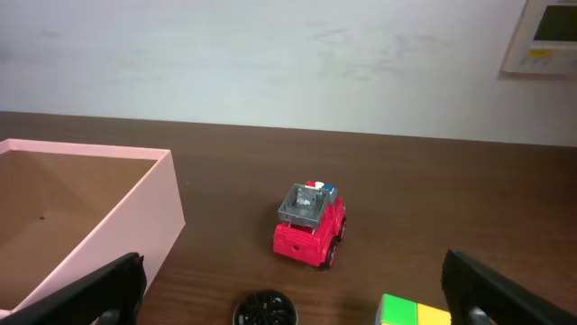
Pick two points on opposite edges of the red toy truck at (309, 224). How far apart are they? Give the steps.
True span ≈ 8.0 cm
Edges: (296, 259), (325, 185)
Span in pixels = √((325 − 296)² + (259 − 185)²) = 79 px
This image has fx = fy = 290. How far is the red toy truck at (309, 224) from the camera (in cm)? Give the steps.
Distance from the camera = focal length × true span ÷ span in pixels = 290 × 8.0 ÷ 79 = 29.4 cm
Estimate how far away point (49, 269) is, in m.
0.291
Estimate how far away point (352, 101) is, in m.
0.582
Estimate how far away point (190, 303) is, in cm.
26.4
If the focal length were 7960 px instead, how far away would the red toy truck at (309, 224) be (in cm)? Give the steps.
Distance from the camera = focal length × true span ÷ span in pixels = 7960 × 8.0 ÷ 79 = 806.1 cm
